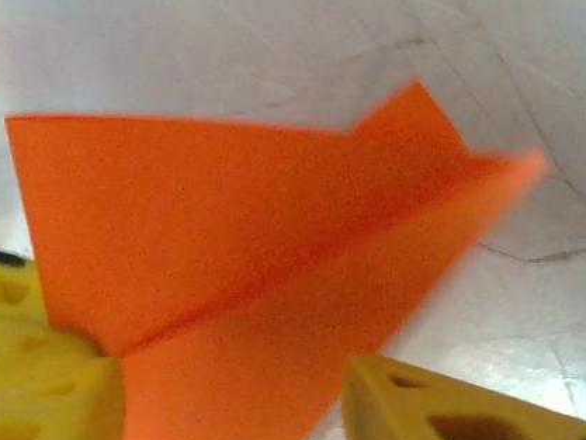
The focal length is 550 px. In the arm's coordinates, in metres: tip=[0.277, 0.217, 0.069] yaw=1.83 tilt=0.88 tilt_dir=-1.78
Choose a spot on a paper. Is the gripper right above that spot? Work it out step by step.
Paper: pixel (231, 257)
Spot straight below the gripper: (293, 359)
Gap right in the image: about -0.009 m
Gap up in the image: about 0.020 m
Image right, in the arm's axes = (cos(yaw), sin(yaw)) = (cos(1.83), sin(1.83)) = (-0.256, 0.967)
Image up, in the arm's axes = (-sin(yaw), cos(yaw)) = (-0.967, -0.256)
Move = gap right * image right + gap up * image up = -0.009 * (-0.256, 0.967) + 0.020 * (-0.967, -0.256) = (-0.017, -0.014) m
Goal = tip + move = (0.277, 0.217) + (-0.017, -0.014) = (0.260, 0.203) m
Length of the move = sqrt((-0.017)^2 + (-0.014)^2) = 0.022 m
Lined up (within 0.02 m)? 0.022 >= 0.02, so no
